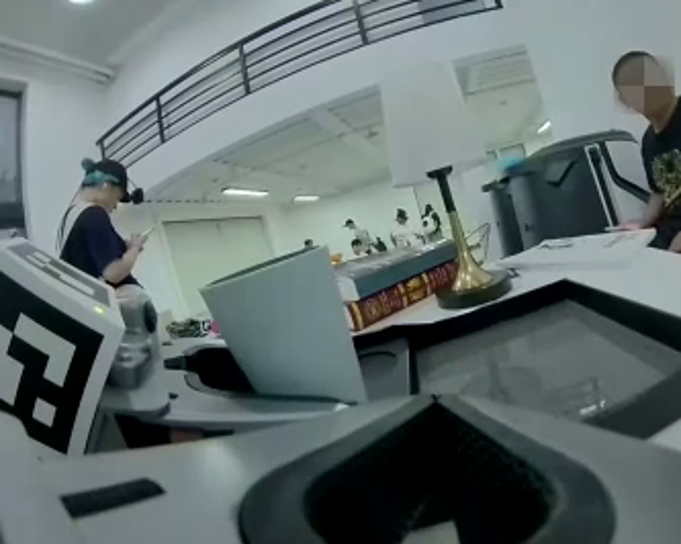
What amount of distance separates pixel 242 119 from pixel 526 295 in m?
3.855

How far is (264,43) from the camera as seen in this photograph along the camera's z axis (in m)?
3.285

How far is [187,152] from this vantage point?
12.521 feet

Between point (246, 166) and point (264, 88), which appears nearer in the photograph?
point (264, 88)

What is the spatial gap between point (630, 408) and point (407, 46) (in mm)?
3462

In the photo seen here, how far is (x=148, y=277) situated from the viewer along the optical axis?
17.534 ft

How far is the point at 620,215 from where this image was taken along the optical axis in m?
1.009

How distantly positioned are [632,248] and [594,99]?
1.862 metres

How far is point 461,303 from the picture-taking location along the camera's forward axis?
1.448ft

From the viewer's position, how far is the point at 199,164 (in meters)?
3.859

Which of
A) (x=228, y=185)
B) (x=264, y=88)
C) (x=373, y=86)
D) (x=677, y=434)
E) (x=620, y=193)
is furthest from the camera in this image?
(x=228, y=185)

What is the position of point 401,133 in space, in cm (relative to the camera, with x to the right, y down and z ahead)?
(8.4, -20.7, 43.0)

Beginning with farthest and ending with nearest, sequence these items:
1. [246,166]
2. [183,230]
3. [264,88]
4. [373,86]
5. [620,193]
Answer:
1. [183,230]
2. [246,166]
3. [264,88]
4. [373,86]
5. [620,193]

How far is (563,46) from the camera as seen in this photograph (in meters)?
1.483

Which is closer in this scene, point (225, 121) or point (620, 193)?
point (620, 193)

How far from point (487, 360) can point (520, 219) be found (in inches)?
55.94

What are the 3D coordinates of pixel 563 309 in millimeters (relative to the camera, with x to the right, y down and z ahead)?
(236, 45, 275)

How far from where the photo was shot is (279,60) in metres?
3.272

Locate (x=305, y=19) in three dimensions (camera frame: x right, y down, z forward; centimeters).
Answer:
(-57.4, -289.5, 306.6)

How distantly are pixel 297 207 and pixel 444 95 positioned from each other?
21.146ft

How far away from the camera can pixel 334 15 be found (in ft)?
9.591

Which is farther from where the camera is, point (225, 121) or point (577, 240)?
point (225, 121)

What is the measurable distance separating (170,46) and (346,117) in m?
3.024
